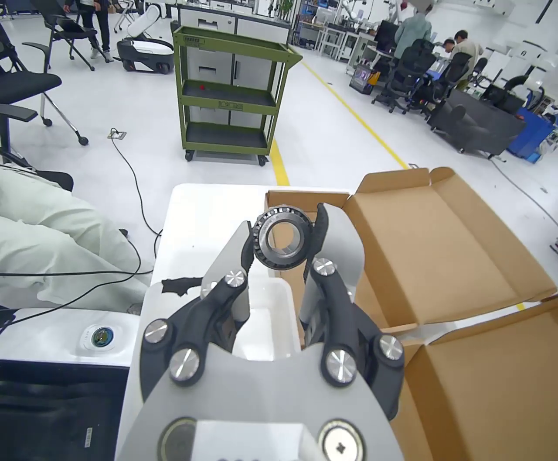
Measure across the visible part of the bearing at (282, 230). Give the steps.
Real span ≈ 3.8 cm
Edges: (276, 270), (287, 205)
Apparent span = √((287 - 276)² + (270 - 205)²) = 66 px
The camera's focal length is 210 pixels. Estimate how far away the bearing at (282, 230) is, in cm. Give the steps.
Distance = focal length × real span / apparent span = 210 × 3.8 / 66 = 12.1 cm
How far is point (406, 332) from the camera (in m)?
0.32
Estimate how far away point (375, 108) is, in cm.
325.3
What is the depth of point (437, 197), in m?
0.49
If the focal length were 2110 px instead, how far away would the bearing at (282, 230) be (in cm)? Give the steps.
Distance = focal length × real span / apparent span = 2110 × 3.8 / 66 = 121.5 cm
